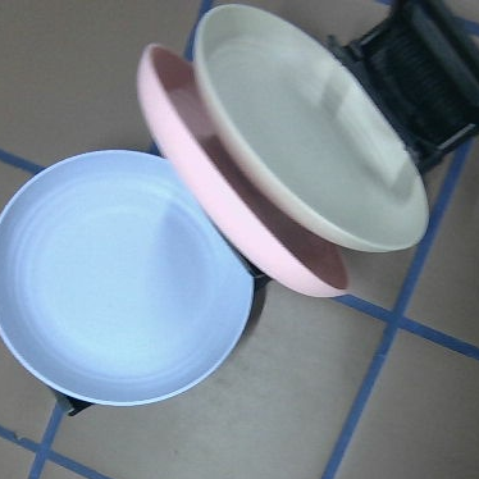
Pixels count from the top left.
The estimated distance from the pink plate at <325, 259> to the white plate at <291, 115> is 105 millimetres.
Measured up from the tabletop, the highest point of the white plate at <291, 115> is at 152 millimetres.
